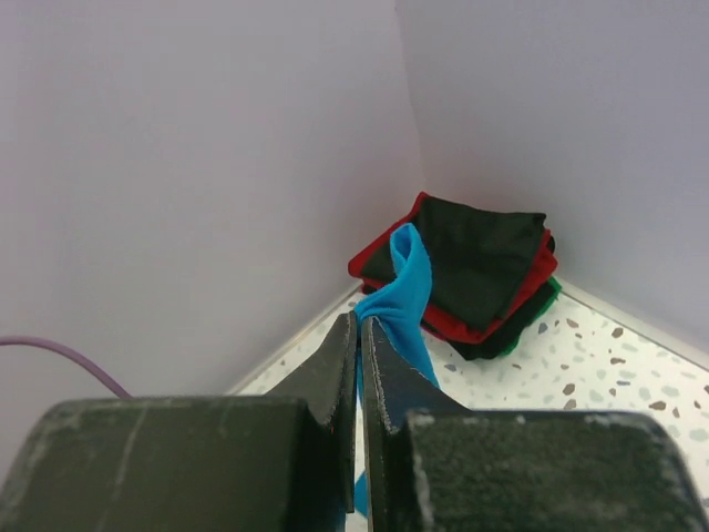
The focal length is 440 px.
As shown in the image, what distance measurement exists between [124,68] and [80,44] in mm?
43

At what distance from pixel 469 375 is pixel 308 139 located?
0.429 meters

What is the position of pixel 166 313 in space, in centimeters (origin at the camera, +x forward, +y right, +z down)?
(63.8, -28.9, 5.9)

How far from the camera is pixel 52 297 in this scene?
1.734ft

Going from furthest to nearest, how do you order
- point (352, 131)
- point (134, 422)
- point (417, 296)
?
point (352, 131), point (417, 296), point (134, 422)

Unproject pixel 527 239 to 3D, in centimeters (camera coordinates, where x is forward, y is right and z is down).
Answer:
(61.1, 23.1, -4.6)

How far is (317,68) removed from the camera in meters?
0.609

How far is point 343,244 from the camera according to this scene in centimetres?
80.7

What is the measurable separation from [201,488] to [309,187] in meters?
0.690

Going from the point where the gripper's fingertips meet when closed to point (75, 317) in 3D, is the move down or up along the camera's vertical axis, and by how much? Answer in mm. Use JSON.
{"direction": "down", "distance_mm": 40}

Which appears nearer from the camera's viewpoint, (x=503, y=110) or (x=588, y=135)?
(x=588, y=135)

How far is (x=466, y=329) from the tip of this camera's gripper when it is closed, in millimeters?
453

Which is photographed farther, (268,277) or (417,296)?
(268,277)

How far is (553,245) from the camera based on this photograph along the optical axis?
0.649 m

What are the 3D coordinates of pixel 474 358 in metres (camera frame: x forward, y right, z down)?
(0.616, 0.157, 0.121)

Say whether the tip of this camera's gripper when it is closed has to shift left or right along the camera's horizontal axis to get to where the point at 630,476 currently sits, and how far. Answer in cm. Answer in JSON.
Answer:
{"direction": "right", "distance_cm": 2.0}

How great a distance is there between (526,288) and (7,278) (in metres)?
0.644

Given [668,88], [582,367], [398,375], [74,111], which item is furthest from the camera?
[582,367]

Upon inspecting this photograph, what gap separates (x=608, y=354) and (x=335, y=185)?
1.607 feet

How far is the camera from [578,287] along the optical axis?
69.9 cm

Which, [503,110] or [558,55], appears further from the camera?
[503,110]

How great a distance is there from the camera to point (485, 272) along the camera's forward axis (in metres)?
0.598

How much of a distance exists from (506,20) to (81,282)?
610 mm

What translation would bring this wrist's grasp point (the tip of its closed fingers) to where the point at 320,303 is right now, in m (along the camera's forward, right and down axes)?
(0.682, -0.080, 0.040)

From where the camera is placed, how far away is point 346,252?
2.685 ft

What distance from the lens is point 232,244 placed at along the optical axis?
65.5cm

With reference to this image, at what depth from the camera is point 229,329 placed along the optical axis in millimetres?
729
